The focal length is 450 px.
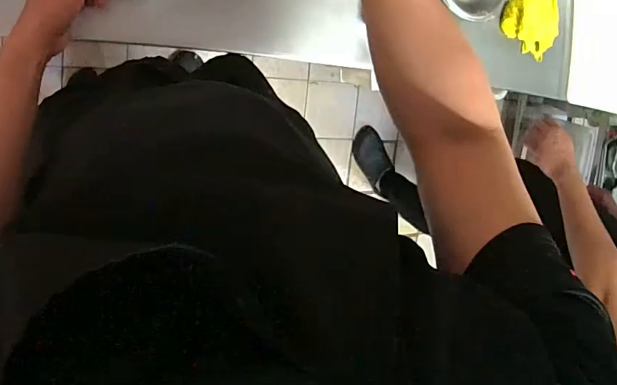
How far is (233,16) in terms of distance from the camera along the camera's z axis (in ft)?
2.08

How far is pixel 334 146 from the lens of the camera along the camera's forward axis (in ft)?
5.37

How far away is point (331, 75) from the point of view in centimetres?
153.6

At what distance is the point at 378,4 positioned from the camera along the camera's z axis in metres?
0.39

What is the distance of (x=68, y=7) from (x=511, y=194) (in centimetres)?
41.5

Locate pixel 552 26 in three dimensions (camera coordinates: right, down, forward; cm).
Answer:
(50.4, -29.6, 75.5)

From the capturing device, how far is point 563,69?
2.810ft

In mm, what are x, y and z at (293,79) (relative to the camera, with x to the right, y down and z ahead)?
(-46, -382, 1503)

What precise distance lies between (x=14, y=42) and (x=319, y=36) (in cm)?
43.9

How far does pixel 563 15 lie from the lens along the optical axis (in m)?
0.82

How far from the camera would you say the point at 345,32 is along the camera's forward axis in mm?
643

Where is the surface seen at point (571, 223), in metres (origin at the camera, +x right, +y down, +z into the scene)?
(0.495, 0.076, 0.732)

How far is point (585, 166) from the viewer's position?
1.82m

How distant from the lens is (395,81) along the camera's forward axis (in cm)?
39.2
